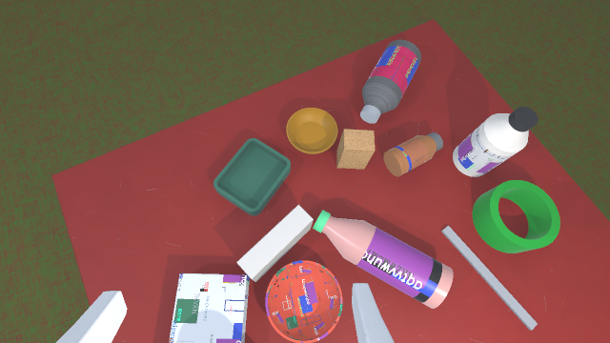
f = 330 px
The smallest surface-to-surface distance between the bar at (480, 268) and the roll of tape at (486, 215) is 0.029 m.
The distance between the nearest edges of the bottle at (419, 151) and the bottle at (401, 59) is 0.050 m.
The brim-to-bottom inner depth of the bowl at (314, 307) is 0.031 m.
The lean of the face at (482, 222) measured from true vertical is 0 degrees.
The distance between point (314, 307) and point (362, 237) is 0.118 m.
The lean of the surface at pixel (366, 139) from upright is 90 degrees.
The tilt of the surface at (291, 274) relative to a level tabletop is 49 degrees.
